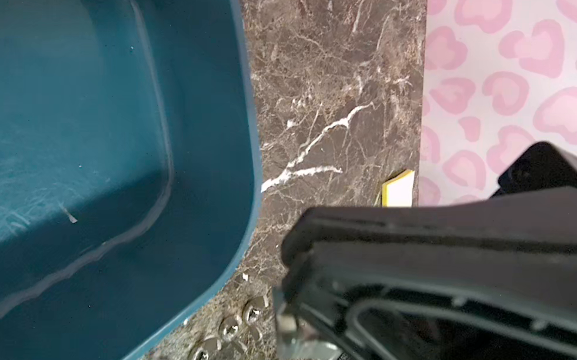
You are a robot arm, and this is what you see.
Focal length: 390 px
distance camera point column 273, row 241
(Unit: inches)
13.1 in.
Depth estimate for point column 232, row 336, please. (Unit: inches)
12.1 in.
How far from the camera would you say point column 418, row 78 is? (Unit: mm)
521 mm.
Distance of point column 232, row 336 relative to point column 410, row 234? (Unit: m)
0.253 m.
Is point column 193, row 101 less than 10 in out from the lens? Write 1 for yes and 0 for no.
1
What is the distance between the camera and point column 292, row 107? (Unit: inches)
12.7 in.
